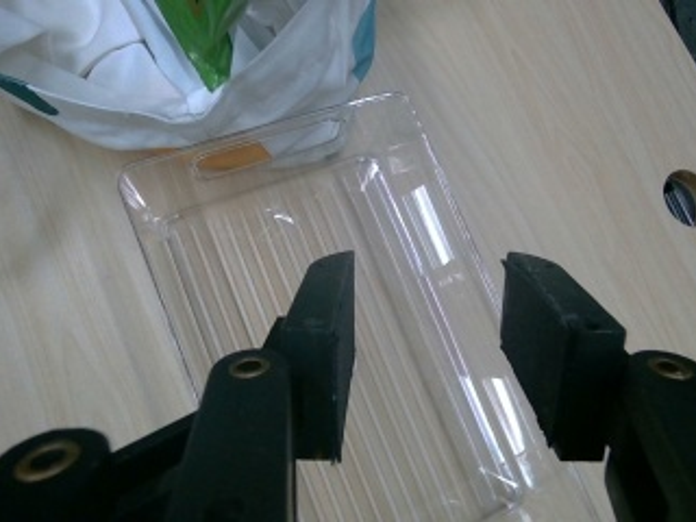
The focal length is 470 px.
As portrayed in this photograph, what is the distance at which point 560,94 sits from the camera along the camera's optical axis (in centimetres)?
36.7

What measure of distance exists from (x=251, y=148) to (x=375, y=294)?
120mm

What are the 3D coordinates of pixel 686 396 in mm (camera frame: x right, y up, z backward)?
(45, -18, -59)

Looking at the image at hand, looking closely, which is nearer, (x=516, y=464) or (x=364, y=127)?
(x=516, y=464)

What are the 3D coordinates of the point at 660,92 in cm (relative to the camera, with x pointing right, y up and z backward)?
(26.9, 14.5, -38.3)

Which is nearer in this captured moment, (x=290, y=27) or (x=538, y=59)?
(x=290, y=27)

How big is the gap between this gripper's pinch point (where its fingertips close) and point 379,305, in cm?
20.1

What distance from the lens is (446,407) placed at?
0.30 metres

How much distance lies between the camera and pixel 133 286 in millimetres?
294

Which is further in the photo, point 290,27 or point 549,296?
point 290,27

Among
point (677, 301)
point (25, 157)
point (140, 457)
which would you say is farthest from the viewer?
point (677, 301)

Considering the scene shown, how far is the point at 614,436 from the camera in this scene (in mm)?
70

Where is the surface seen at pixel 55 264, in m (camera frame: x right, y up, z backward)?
(-0.170, -0.002, -0.291)

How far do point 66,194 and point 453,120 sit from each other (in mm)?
262

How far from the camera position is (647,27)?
0.40 meters

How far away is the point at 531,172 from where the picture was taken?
0.35m

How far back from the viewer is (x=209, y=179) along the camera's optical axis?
31.4cm

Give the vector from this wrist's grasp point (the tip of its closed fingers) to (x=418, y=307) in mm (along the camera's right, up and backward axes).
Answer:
(29, -25, -203)

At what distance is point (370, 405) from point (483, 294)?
0.11m

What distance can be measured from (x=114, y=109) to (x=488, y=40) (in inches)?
11.24

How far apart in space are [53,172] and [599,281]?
1.226ft

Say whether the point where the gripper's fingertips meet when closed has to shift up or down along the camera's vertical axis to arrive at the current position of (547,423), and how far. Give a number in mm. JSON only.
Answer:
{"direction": "down", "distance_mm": 21}

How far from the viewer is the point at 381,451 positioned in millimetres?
291

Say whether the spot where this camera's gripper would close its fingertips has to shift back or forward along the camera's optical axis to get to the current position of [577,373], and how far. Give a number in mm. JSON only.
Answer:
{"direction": "back", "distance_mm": 40}

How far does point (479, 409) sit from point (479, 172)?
16.8 centimetres

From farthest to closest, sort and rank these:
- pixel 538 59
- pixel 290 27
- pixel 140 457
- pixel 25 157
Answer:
pixel 538 59 → pixel 25 157 → pixel 290 27 → pixel 140 457

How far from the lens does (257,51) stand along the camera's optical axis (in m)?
0.33
